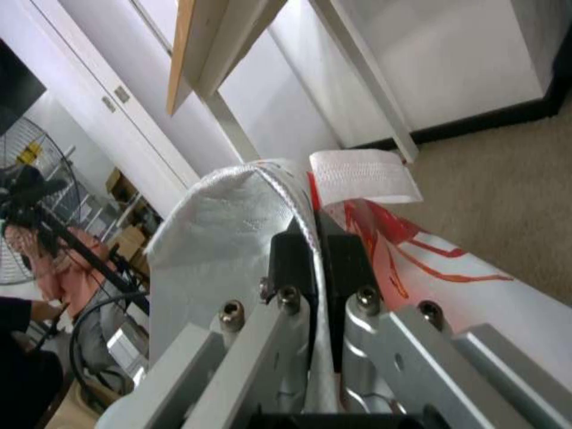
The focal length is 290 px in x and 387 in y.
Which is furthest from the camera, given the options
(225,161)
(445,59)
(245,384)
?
(225,161)

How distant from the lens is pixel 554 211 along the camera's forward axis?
64.0cm

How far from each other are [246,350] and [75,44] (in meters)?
1.160

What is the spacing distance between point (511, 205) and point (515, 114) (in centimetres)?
25.7

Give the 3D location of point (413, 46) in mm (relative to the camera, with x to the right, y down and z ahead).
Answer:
(410, -413, 935)

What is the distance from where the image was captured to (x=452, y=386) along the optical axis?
0.197 feet

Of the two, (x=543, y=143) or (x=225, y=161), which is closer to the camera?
(x=543, y=143)

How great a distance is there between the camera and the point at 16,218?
1.043m

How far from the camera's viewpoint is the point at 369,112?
4.134ft

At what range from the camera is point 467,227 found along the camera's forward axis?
2.579 feet

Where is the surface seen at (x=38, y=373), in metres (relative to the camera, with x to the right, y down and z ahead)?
(-1.087, 0.516, 1.248)

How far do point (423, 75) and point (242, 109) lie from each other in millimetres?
736

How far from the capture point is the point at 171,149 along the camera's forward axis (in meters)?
1.043

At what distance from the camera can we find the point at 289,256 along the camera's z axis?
11.0 cm

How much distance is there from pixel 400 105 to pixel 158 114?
3.134 feet

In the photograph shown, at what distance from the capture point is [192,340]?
7.8cm

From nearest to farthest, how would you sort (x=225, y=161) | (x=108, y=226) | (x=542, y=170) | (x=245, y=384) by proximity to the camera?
1. (x=245, y=384)
2. (x=542, y=170)
3. (x=225, y=161)
4. (x=108, y=226)

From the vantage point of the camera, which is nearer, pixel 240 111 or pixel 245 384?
pixel 245 384

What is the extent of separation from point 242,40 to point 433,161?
813 millimetres

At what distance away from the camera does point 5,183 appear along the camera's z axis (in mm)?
1014

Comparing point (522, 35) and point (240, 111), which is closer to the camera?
point (522, 35)

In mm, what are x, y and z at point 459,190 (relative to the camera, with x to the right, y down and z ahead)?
(525, -56, 879)

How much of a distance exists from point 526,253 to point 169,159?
3.464ft
